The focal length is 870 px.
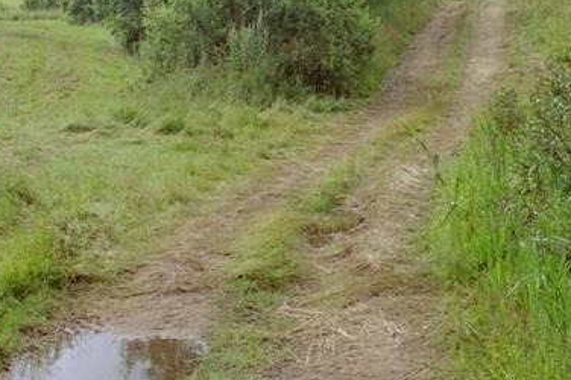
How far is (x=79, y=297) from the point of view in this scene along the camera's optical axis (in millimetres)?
6981

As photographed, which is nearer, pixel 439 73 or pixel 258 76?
pixel 258 76

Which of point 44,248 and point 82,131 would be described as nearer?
point 44,248

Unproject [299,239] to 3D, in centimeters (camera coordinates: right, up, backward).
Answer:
(13, -45, -797)

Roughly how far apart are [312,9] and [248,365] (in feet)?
37.7

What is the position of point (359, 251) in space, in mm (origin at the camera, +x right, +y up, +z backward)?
(643, -535, -7603)

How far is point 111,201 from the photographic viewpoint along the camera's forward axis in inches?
355

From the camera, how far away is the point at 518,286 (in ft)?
18.1

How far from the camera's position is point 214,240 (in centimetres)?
818

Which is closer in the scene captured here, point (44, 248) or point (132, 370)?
point (132, 370)

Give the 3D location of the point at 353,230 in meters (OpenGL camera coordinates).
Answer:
(0.64, -0.38, -8.29)

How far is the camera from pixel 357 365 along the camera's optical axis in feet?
18.3

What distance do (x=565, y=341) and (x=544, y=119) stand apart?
9.99 feet

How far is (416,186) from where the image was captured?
375 inches

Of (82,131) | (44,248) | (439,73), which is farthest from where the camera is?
(439,73)

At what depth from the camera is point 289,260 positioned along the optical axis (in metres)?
7.38

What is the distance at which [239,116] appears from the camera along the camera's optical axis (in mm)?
13321

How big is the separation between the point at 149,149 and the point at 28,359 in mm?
6269

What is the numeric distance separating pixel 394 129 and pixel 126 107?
4.65 metres

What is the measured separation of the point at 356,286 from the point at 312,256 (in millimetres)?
886

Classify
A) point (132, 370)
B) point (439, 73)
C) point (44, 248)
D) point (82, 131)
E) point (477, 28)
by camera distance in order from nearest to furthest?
point (132, 370)
point (44, 248)
point (82, 131)
point (439, 73)
point (477, 28)

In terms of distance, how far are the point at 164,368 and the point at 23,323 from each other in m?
1.31

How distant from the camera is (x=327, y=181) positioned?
9787mm
